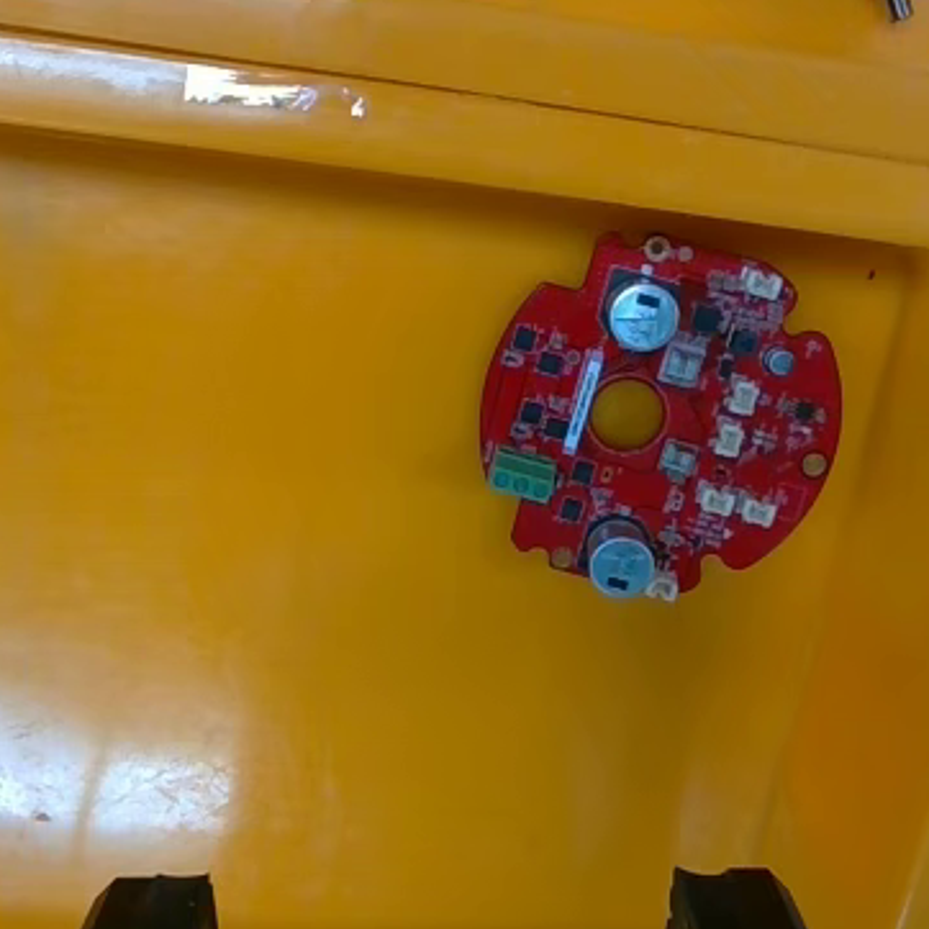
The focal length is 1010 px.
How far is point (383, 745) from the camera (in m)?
0.291
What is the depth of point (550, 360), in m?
0.257
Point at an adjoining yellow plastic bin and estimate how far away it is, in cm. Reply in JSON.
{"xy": [216, 109], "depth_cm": 17.6}
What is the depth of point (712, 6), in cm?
23.8
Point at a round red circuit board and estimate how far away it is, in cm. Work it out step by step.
Pixel: (745, 429)
Edge pixels: (611, 593), (705, 251)
Apparent size = sqrt((705 - 611)^2 + (593 - 251)^2) = 355 px
True size ≈ 8.8 cm
Distance = focal length * true size / apparent size = 1010 * 8.8 / 355 = 25.0 cm
